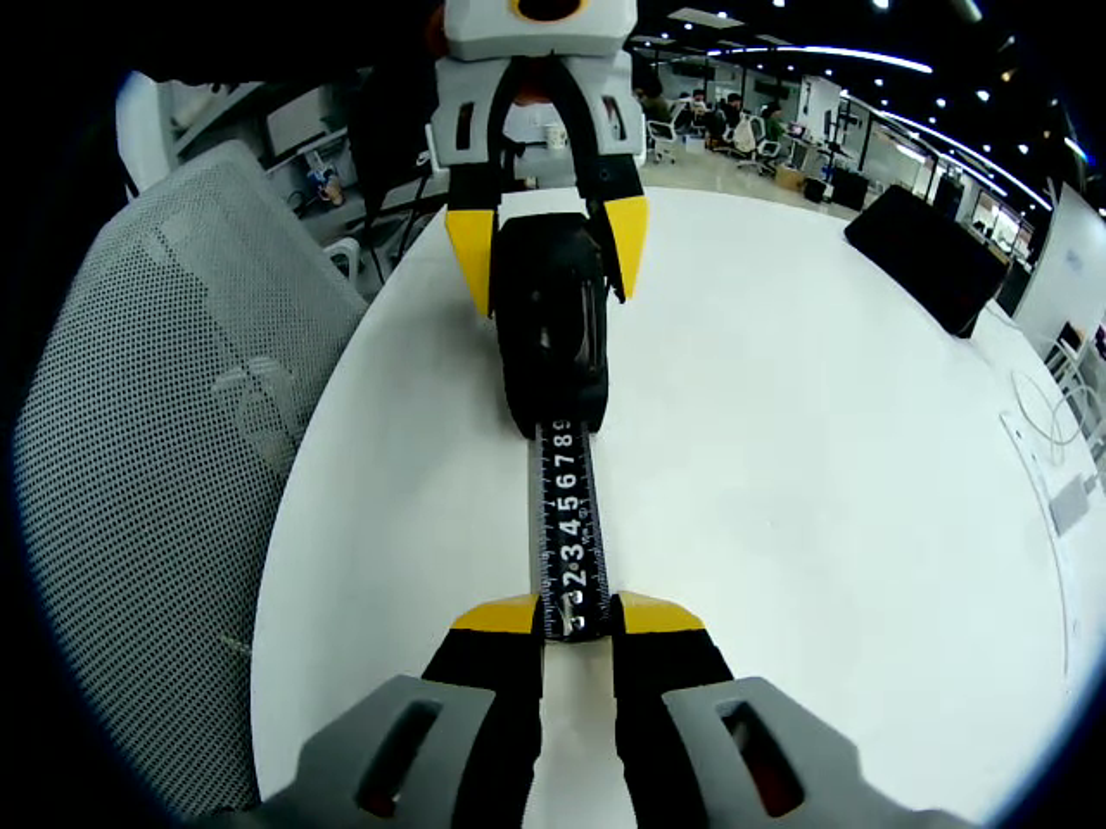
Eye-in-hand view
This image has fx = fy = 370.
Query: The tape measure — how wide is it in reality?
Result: 0.022 m
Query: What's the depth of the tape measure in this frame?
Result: 0.132 m
